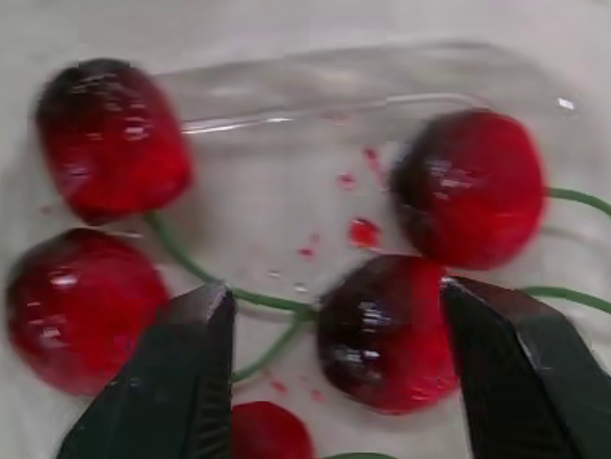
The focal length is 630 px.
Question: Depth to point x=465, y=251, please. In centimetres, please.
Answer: 12.5 cm

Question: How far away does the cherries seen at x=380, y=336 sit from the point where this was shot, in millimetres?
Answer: 118 mm

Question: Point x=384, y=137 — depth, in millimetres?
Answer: 139 mm

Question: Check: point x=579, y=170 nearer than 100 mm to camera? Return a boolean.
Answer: False

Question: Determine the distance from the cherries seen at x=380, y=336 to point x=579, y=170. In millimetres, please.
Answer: 60 mm

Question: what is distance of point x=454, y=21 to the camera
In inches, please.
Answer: 5.6 in

